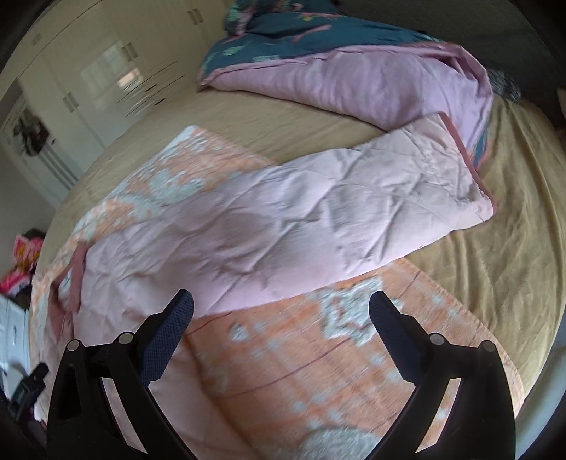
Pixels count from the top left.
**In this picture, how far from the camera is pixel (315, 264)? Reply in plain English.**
Pixel (315, 264) sits about 164 millimetres away.

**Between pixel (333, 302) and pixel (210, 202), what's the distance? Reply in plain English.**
That's roughly 173 millimetres.

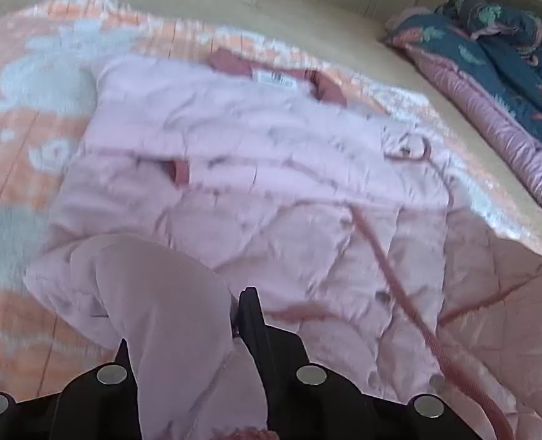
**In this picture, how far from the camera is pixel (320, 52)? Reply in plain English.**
Pixel (320, 52) sits about 941 millimetres away.

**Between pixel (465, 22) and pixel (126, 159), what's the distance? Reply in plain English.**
That's roughly 1531 millimetres.

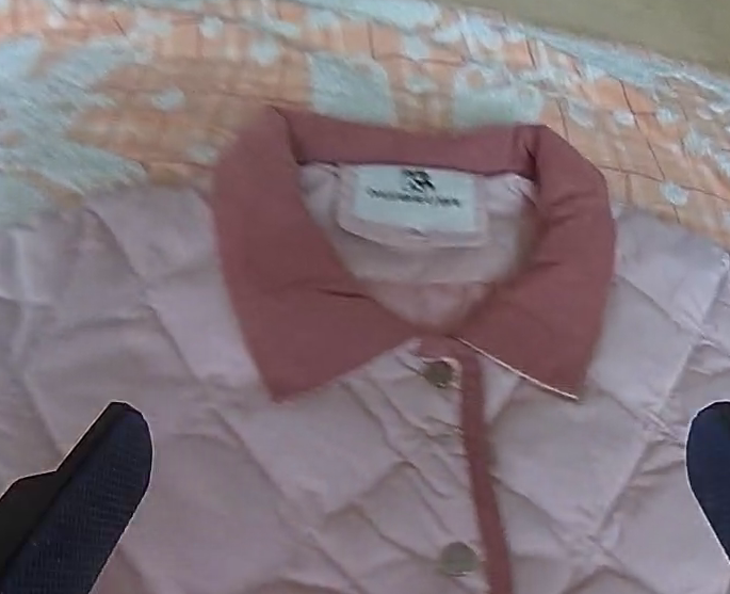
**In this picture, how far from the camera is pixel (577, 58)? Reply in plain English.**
Pixel (577, 58) sits about 523 millimetres away.

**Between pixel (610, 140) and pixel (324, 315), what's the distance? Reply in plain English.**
That's roughly 293 millimetres.

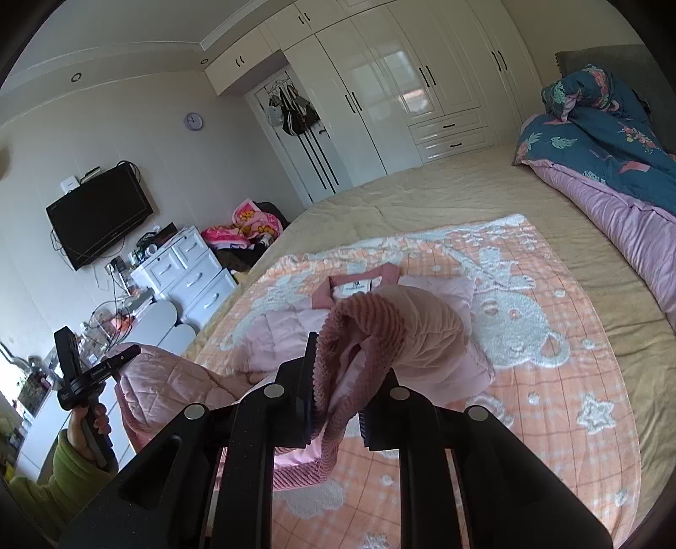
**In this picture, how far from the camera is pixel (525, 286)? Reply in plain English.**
Pixel (525, 286) sits about 423 millimetres away.

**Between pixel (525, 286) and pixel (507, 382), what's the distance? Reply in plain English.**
That's roughly 225 millimetres.

